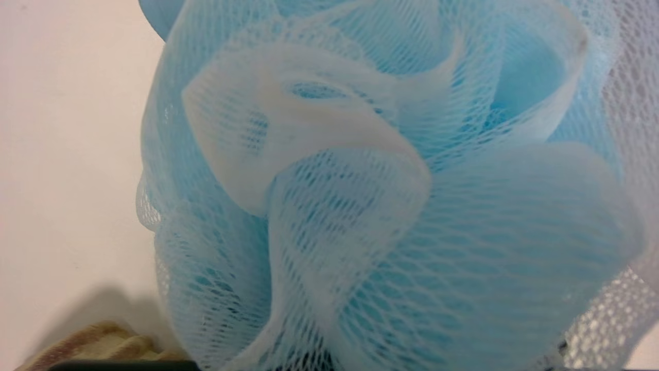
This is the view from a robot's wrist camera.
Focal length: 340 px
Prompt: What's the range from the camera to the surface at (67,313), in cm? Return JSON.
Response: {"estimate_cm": 14.7}

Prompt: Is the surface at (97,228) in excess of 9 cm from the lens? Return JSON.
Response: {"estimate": true}

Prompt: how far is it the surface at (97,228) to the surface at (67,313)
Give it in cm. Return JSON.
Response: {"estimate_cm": 3.8}

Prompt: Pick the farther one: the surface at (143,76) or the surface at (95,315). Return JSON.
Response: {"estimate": "surface at (143,76)"}

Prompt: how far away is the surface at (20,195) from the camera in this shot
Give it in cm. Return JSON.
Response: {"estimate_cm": 15.2}

